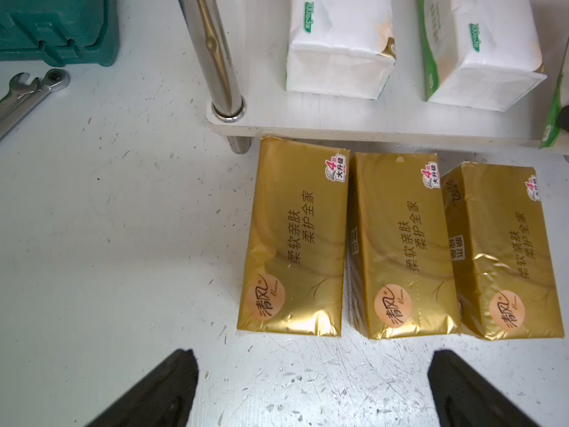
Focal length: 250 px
Find the teal tool case at <62, 33> in the image. Is the white tissue pack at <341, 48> to the right or left of it? Answer: right
If the gripper moves 10 inches forward, will its fingertips overshoot the white tissue pack? Yes or no? Answer: Yes
